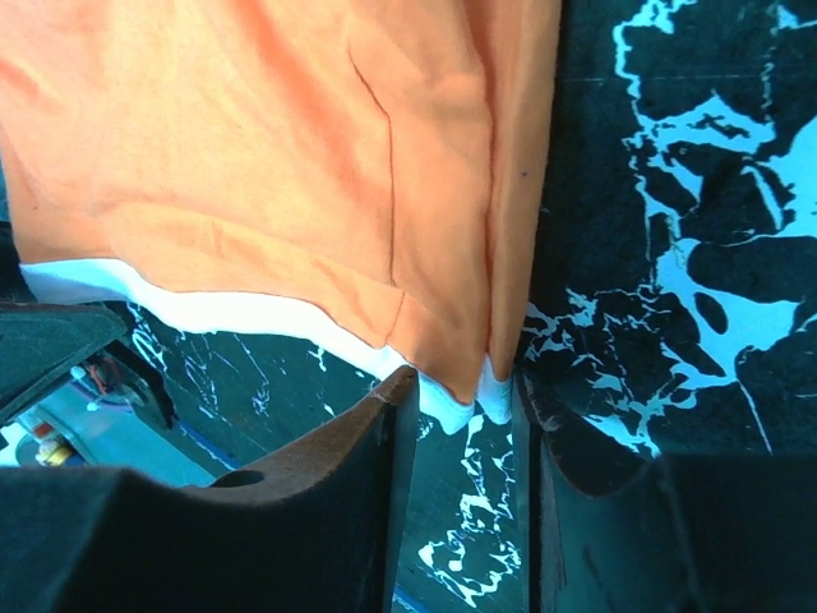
Query: Operator question: is the orange fabric at <281, 147> to the gripper's left in this view? (Y/N)
Result: Y
Query: What forward advance puts the fingertips level with the orange fabric at <281, 147>? (Unit: centimetres) Leave out the unit.
Result: 3.3
